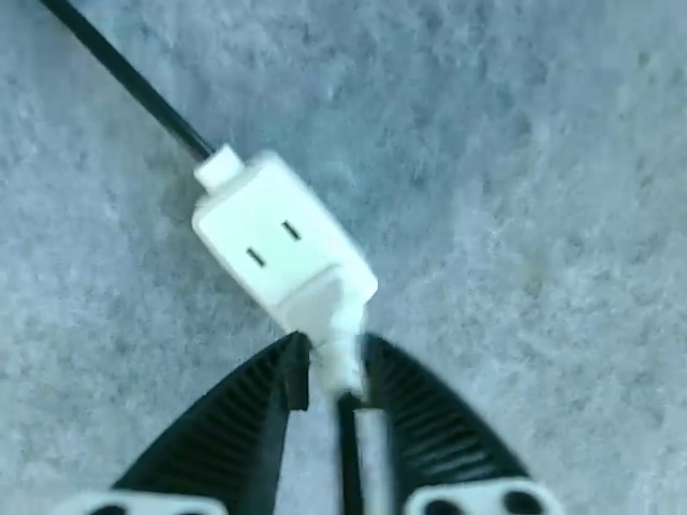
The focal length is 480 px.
Not the pixel distance, the real one: how far is point [166, 108] from point [142, 194] (inches)? A rough figure will do.
1 inch
Estimate, in the real 3D scene, the distance from point [519, 383] to point [148, 203]. [inches] A rough figure will do.
5 inches
Let me know the depth of point [142, 194]. [inches] A rough figure will do.
5 inches
Looking at this photo, what's the depth of point [519, 383] (inches)? A rough figure will do.
6 inches
From this vantage point, how far off is point [166, 108] (inches)? A rough figure will do.
5 inches
From the camera, how far is point [614, 47] (inches)? A rough figure will do.
5 inches
Depth estimate for point [652, 288], please. [inches] A rough figure will do.
6 inches
How far off is point [148, 203] from whoever took this picture (inches)? A rough figure will do.
5 inches
